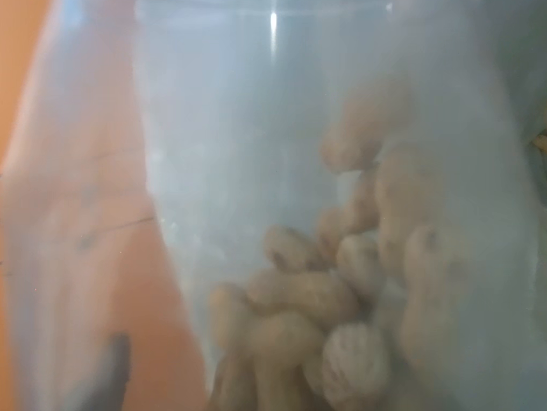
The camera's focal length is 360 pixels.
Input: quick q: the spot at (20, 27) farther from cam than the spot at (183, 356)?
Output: Yes
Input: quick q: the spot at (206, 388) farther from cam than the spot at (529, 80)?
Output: No
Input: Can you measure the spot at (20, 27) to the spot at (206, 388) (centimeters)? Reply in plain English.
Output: Roughly 25.1 cm.
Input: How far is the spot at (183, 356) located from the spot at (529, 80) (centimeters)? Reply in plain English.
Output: approx 29.5 cm
